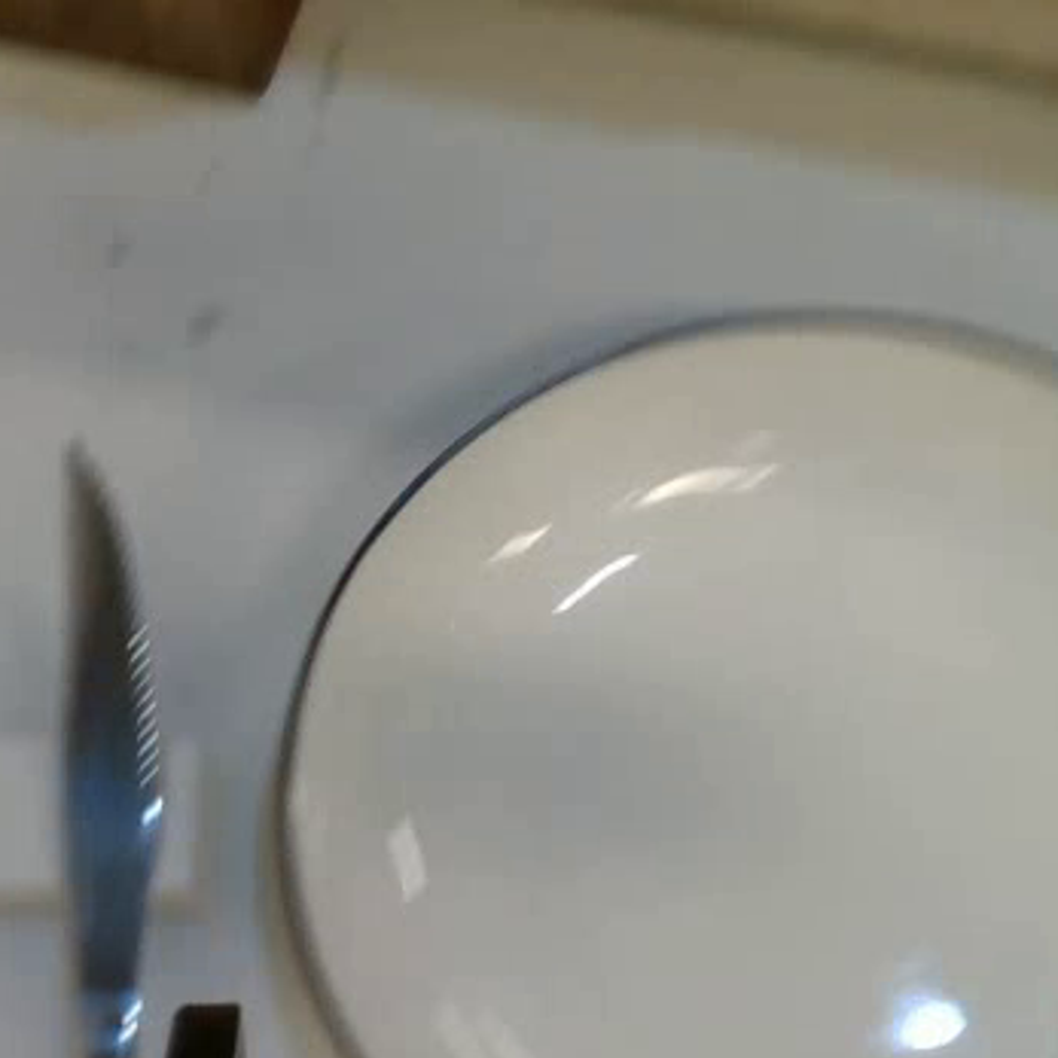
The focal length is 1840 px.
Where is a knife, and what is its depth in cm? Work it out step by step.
Pixel: (114, 800)
Endpoints: (65, 795), (160, 795)
Apparent size = 160 - 65 = 95 px
Actual size ~ 1.9 cm
Distance from the camera = focal length * actual size / apparent size = 1840 * 1.9 / 95 = 36.8 cm
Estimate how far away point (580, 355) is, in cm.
38.0
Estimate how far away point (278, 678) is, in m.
0.364
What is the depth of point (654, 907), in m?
0.334
